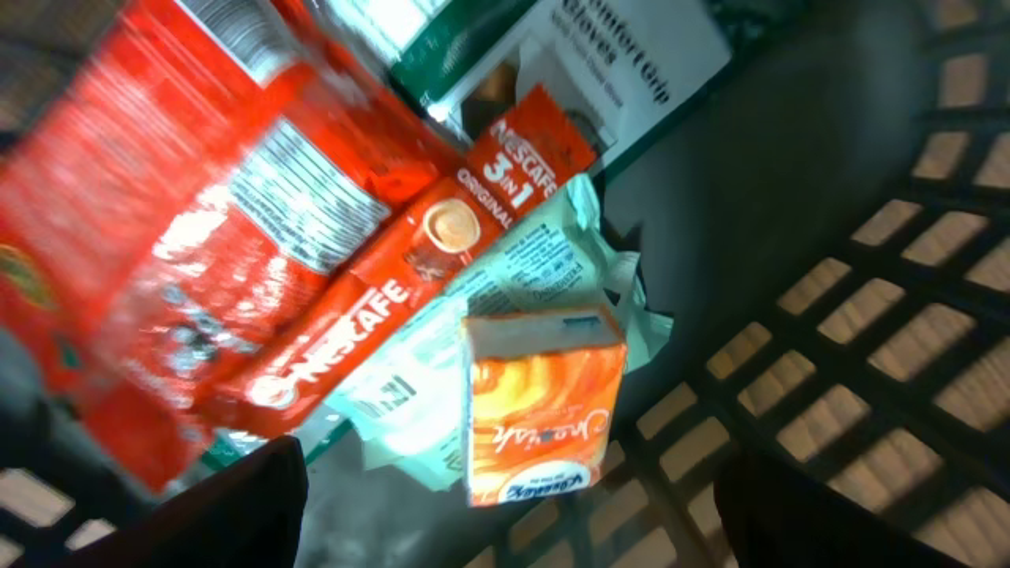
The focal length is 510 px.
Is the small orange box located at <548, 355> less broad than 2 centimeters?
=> no
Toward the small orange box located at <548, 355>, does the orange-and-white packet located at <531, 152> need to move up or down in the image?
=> down
